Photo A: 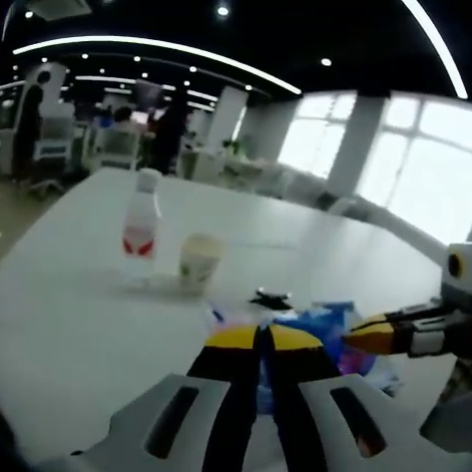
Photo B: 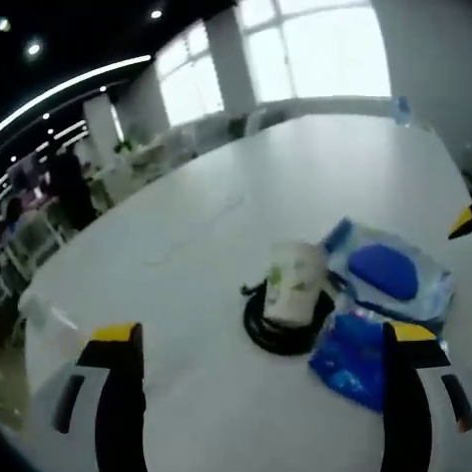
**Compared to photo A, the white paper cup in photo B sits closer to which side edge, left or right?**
right

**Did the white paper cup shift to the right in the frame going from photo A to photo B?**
yes

